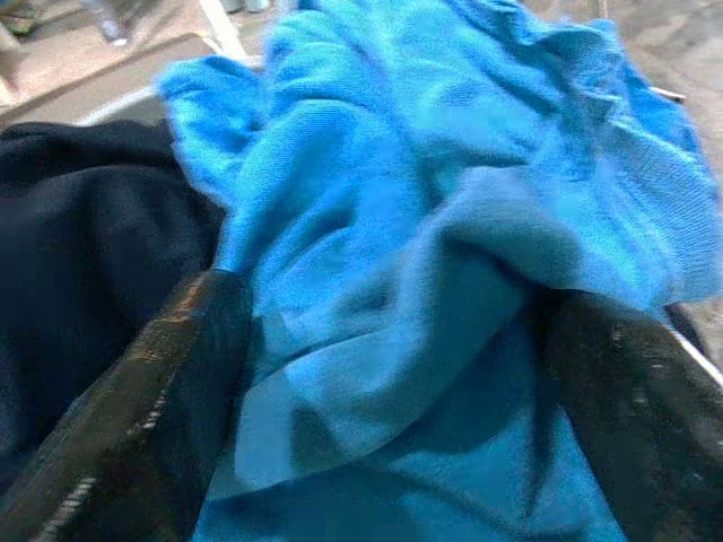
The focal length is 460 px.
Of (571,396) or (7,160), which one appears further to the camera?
(7,160)

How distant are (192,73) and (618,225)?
0.556ft

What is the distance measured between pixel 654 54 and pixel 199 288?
139.3 centimetres

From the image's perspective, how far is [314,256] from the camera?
101 millimetres

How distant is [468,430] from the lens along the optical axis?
0.278ft

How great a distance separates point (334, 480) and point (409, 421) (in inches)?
0.76

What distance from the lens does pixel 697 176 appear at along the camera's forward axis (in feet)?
0.355

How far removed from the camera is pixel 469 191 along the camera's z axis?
8.0cm

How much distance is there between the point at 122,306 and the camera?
138 millimetres

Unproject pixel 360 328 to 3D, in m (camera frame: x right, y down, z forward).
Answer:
(-0.001, 0.011, 0.085)

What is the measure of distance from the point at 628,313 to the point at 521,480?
0.116ft

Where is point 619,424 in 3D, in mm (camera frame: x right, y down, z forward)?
(39, 24, 70)

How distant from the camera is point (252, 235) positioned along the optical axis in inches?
4.31

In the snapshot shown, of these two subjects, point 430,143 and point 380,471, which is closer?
point 380,471

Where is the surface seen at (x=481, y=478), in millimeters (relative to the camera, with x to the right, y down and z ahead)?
(21, 38, 82)

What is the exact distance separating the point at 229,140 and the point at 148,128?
0.123ft

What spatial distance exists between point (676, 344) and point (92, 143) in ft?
0.587

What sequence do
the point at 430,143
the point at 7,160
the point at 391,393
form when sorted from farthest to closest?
1. the point at 7,160
2. the point at 430,143
3. the point at 391,393

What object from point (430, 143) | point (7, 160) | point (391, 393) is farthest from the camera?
point (7, 160)

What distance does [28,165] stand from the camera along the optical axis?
0.141 meters

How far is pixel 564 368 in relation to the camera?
0.084m

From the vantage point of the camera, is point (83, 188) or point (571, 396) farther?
point (83, 188)

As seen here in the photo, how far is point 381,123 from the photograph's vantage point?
115 millimetres
